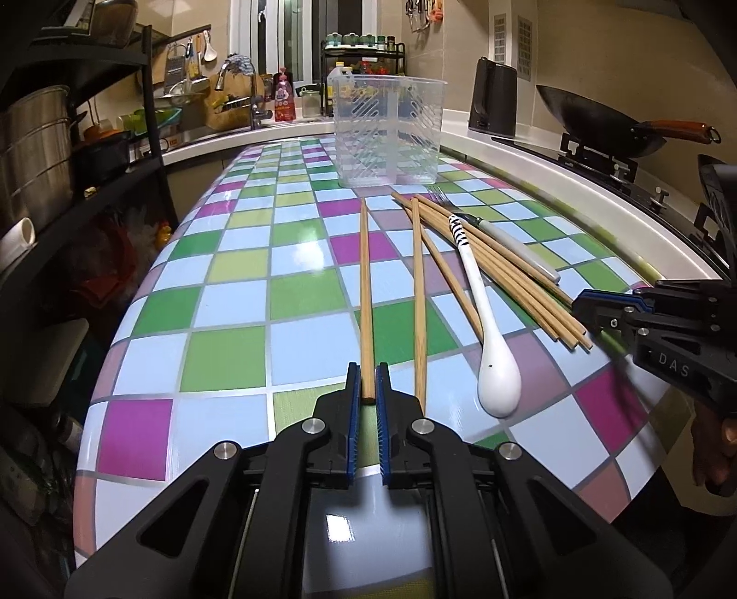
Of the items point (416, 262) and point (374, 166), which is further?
point (374, 166)

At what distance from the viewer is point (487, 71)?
21.85 inches

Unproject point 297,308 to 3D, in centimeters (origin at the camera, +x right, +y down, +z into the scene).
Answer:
(-4.4, 0.5, 17.2)

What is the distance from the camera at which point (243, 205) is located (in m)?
0.308

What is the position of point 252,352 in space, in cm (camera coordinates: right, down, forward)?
(-6.2, 2.8, 14.2)

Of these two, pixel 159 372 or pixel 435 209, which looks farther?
pixel 435 209

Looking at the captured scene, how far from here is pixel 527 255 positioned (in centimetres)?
20.5

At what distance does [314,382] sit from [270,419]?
0.028m

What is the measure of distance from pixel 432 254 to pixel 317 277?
91mm

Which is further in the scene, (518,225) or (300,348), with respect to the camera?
(518,225)

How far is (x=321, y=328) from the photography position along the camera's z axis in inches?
6.22

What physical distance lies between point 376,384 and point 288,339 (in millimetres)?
61

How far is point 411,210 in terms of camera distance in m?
0.283

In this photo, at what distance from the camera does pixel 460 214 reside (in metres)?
0.273

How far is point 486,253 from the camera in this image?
213 mm

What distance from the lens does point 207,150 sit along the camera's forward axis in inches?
28.12

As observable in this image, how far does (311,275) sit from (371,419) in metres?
0.115

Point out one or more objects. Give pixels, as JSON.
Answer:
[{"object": "clear holder", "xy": [389, 134]}]
